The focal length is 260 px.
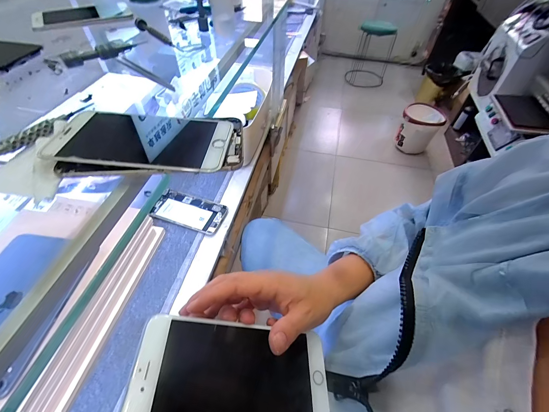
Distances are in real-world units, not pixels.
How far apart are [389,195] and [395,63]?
153.7 cm

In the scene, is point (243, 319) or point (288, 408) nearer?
point (243, 319)

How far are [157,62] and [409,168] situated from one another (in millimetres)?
1491

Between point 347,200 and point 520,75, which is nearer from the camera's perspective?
point 520,75

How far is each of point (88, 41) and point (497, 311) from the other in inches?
23.21

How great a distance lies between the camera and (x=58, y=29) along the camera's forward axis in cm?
41.1

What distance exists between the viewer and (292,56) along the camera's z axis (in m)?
1.09

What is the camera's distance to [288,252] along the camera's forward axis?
55.6 cm

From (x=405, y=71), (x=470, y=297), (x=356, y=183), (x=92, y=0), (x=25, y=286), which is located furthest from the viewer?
(x=405, y=71)

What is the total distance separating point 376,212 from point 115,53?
63.86 inches

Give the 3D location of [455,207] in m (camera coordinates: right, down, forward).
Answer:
(0.183, 0.002, 0.259)

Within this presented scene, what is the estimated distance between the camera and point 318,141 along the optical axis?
1794 mm

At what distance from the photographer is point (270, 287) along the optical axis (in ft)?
0.75

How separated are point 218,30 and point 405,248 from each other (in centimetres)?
44.2

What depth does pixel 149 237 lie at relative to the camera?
47.0 centimetres

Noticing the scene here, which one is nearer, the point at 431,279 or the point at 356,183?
the point at 431,279

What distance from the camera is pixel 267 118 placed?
2.571 feet

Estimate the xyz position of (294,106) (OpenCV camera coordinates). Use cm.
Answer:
(14.2, -72.3, 185.9)

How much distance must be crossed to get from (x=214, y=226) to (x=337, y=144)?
58.60 inches

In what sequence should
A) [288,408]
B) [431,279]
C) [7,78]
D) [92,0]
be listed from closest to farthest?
1. [431,279]
2. [288,408]
3. [7,78]
4. [92,0]

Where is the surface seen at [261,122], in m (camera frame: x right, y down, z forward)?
(-0.040, -0.248, 0.764)

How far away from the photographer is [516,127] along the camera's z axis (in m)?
1.04

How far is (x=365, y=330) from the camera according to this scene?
8.65 inches
